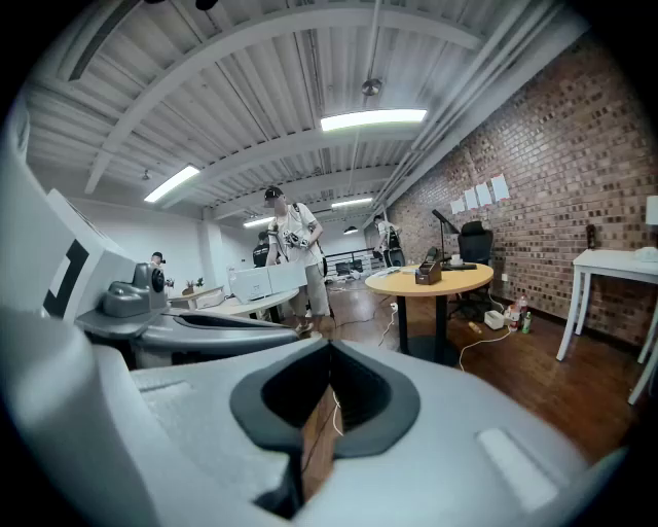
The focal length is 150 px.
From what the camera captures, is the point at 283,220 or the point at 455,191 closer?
the point at 283,220

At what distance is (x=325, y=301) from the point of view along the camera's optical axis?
180.1 cm

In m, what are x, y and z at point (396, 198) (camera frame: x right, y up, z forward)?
(2.063, 2.025, 4.468)

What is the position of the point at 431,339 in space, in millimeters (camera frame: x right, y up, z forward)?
(1062, -811, 1374)

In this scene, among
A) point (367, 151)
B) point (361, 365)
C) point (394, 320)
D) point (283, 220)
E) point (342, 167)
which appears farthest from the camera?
point (342, 167)

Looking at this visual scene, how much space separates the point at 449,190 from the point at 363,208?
3202 mm

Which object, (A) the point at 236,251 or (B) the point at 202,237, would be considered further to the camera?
(A) the point at 236,251

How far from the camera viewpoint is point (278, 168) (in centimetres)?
290.5

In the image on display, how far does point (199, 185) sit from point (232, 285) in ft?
8.186

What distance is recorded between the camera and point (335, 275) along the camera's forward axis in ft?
17.457

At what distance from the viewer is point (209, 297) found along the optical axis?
123.0 centimetres

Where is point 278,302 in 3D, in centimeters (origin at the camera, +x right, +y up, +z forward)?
(-40.5, -30.5, 113.8)

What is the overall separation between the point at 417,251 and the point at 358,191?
108.57 inches

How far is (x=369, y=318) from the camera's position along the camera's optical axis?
2215mm

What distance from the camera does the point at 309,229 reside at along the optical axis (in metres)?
1.660

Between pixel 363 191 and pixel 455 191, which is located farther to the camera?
pixel 363 191

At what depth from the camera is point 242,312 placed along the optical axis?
37.35 inches

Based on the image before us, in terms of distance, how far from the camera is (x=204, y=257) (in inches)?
143.48

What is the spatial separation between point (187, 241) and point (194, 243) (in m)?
0.288

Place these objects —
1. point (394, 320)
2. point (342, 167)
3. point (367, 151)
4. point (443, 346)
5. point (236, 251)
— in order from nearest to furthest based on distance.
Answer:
point (443, 346) < point (394, 320) < point (367, 151) < point (342, 167) < point (236, 251)

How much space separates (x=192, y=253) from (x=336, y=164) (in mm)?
4226

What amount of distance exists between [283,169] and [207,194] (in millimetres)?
1988

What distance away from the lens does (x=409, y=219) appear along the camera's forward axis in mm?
3975
